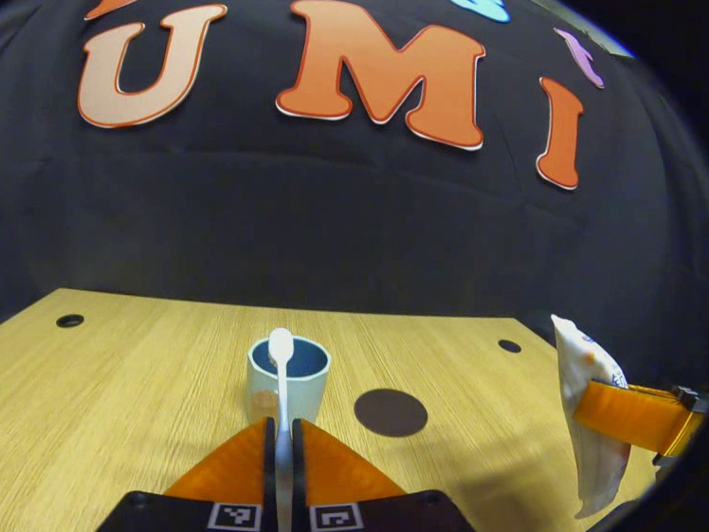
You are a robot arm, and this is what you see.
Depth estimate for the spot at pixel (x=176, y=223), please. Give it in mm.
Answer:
roughly 458 mm
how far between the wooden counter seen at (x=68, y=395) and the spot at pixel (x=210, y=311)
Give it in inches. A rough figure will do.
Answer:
roughly 13 in
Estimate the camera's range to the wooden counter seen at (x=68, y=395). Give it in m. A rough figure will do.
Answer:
roughly 0.23 m
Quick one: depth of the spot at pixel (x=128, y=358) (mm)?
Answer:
roughly 357 mm
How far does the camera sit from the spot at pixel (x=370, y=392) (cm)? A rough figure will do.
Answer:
roughly 41 cm
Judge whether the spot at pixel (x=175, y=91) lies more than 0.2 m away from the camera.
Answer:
yep
